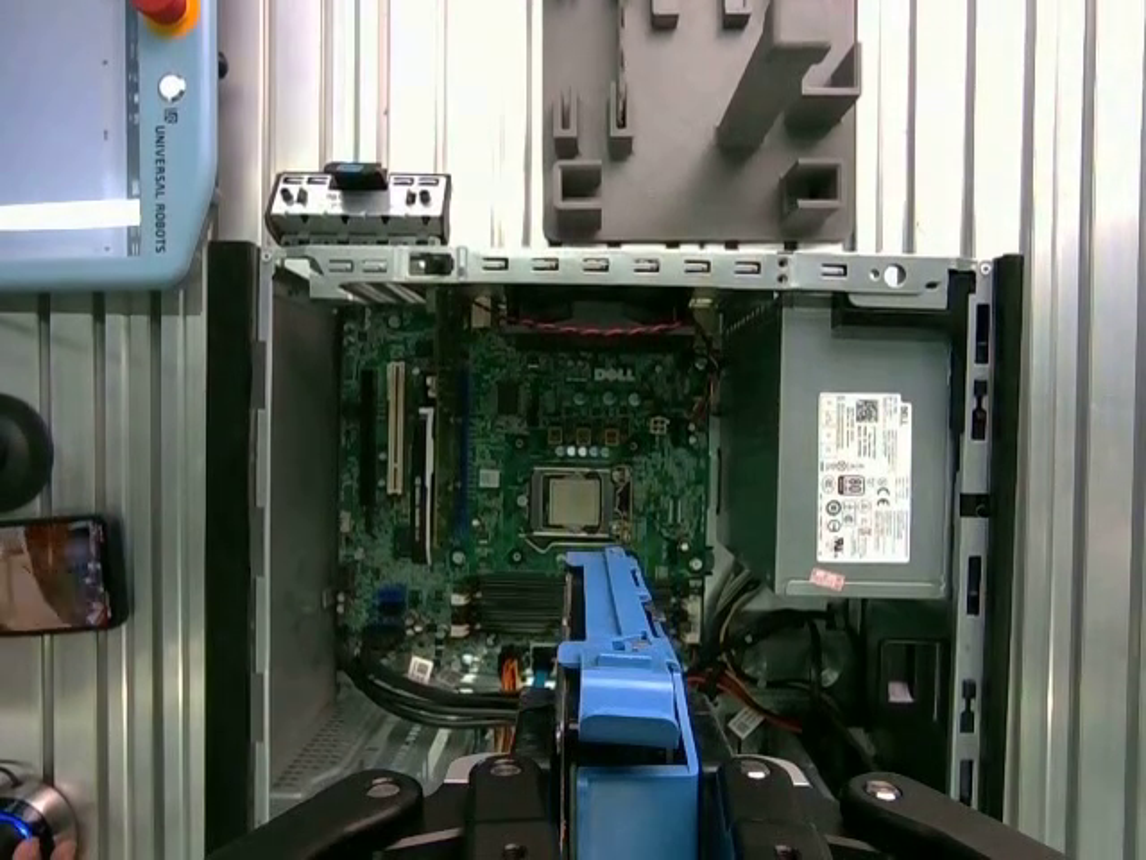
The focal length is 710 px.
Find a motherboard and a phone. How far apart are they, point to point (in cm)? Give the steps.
Motherboard: at (511, 443), depth ≈ 46.6 cm
Phone: at (61, 572), depth ≈ 47.8 cm
Offset across the image ≈ 32.1 cm
Depth offset = 47.8 − 46.6 = 1.2 cm
Distance = √(offset across the image² + depth offset²) = √(32.1² + 1.2²) = 32.1 cm
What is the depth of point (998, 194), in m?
0.476
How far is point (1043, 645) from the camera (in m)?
0.483
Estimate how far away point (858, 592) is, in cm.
32.4
